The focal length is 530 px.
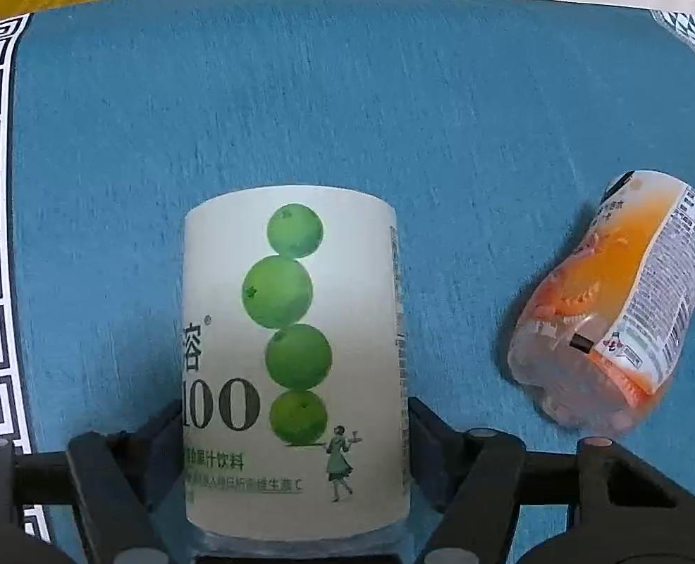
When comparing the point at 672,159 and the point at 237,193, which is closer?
the point at 237,193

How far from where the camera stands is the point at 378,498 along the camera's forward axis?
11.1 centimetres

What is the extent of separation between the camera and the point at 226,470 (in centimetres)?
10.7

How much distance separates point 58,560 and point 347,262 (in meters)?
0.084

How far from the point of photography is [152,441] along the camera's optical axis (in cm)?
10.6

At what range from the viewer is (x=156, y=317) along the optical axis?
16.9 cm

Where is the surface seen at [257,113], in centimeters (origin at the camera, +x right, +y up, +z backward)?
(-3.4, 6.5, -19.3)

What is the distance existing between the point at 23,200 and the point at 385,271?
0.447ft

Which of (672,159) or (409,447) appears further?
(672,159)

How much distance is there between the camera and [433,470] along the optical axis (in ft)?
0.363

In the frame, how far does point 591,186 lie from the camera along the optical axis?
0.223 meters

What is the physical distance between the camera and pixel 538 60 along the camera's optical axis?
9.22 inches

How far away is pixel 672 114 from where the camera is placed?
0.253 m

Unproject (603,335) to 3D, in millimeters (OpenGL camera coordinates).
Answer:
(78, -16, -145)

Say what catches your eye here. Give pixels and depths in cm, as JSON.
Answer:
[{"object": "green-label cup", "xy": [293, 359], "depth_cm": 10.9}]

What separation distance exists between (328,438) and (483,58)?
0.194 meters

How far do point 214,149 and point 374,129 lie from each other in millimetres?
63

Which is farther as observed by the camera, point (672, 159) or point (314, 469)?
point (672, 159)
